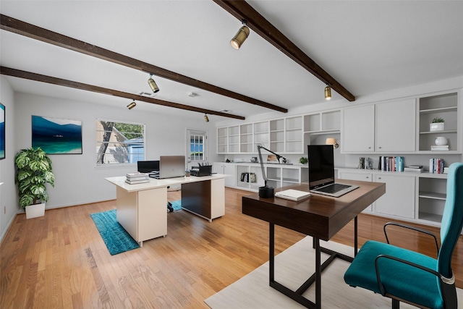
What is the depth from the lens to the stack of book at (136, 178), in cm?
296.1
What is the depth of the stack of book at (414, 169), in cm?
360.7
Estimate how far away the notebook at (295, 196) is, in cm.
165.9
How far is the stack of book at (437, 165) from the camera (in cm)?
338.9
